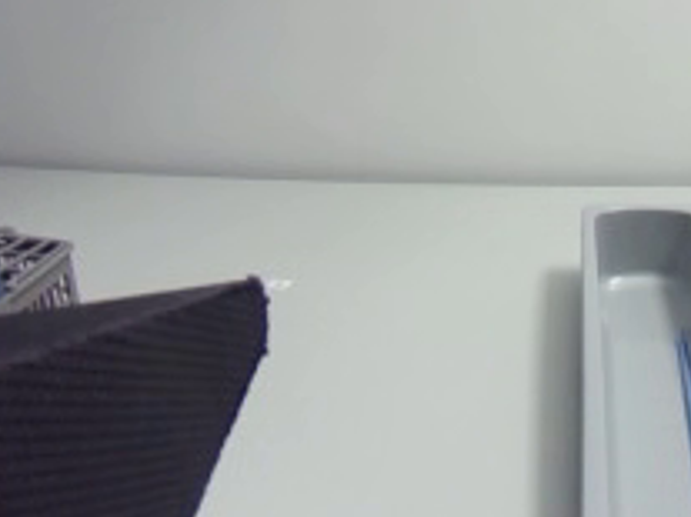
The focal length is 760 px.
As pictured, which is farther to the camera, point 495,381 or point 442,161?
point 442,161

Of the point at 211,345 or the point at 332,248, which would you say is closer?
the point at 211,345

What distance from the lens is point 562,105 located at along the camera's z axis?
2.492ft

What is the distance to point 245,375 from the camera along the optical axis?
103 mm

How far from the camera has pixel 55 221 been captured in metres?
0.78

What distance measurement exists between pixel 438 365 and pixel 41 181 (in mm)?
648

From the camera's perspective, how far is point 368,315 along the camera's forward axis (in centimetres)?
54.8

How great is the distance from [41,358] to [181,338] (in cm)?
2.4

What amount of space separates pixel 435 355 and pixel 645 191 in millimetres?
371

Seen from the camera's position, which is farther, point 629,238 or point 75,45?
point 75,45

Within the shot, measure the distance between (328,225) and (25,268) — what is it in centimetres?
40.5

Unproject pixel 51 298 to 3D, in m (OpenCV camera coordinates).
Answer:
(-0.145, 0.025, 0.356)

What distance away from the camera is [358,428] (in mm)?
420

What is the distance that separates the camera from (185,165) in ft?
3.01

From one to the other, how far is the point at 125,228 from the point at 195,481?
0.69 meters

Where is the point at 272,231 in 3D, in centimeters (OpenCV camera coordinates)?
(-7.0, -2.4, 72.0)

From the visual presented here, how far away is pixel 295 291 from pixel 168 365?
51.1 cm

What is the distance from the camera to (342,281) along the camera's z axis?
604 millimetres

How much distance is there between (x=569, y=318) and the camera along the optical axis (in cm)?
51.4

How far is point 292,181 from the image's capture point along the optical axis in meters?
0.85

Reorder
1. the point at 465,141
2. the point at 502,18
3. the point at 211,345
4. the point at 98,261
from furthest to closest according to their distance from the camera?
1. the point at 465,141
2. the point at 502,18
3. the point at 98,261
4. the point at 211,345

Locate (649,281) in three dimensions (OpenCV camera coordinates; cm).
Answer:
(22.5, 2.2, 53.9)

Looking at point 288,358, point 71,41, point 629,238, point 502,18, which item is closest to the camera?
point 288,358
